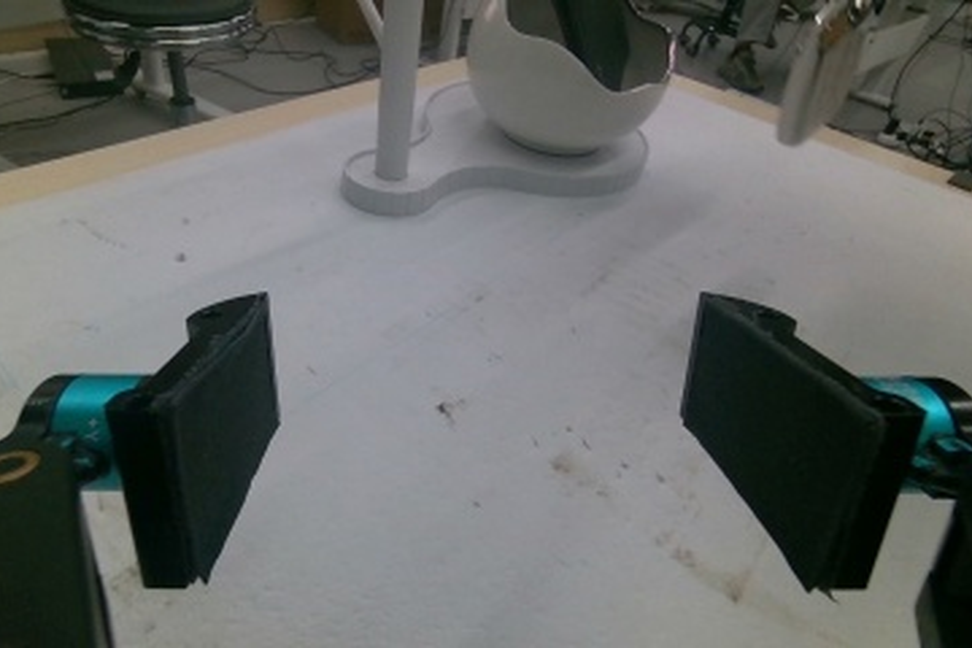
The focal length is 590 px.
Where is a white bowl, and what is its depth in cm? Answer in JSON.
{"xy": [554, 109], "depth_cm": 35.8}
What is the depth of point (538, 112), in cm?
36.3
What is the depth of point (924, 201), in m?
0.458
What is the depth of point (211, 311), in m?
0.095
